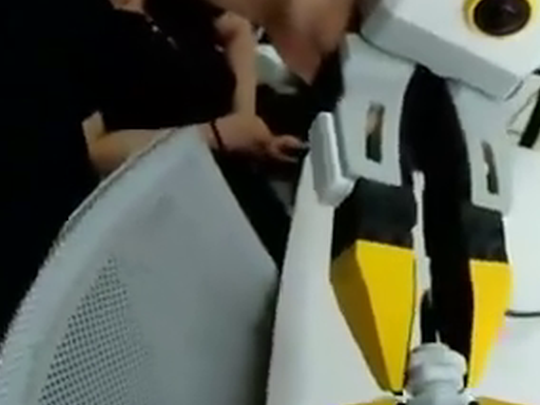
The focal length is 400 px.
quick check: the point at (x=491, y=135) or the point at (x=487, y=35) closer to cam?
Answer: point at (x=487, y=35)
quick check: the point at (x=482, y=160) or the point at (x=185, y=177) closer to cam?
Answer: point at (x=482, y=160)
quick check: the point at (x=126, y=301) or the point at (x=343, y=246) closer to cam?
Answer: point at (x=343, y=246)
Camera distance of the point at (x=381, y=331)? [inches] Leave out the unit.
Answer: 4.4
